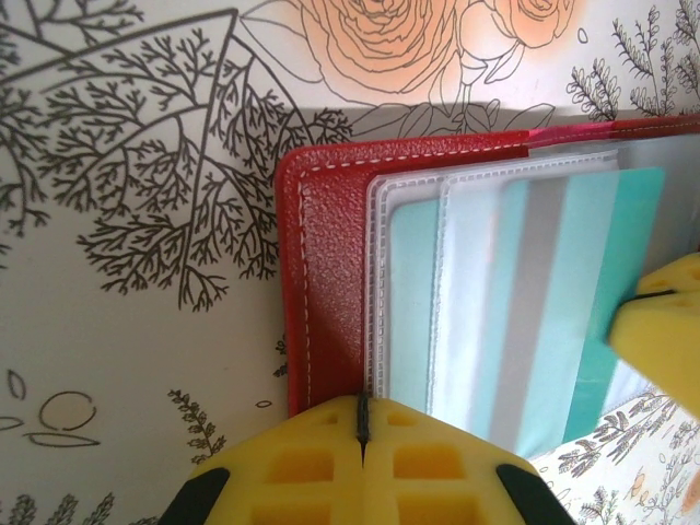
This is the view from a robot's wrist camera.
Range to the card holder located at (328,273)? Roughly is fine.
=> Around 8cm.
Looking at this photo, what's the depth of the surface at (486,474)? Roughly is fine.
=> 6cm, roughly.
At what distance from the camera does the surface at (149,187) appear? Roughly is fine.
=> 6cm or so.
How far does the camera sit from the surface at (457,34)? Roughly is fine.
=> The depth is 9cm.
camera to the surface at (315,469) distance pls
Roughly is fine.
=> Depth: 7cm.
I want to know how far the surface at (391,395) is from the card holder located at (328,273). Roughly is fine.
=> roughly 3cm
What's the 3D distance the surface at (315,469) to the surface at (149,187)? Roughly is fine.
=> Just about 5cm.
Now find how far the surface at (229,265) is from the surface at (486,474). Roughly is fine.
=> roughly 5cm
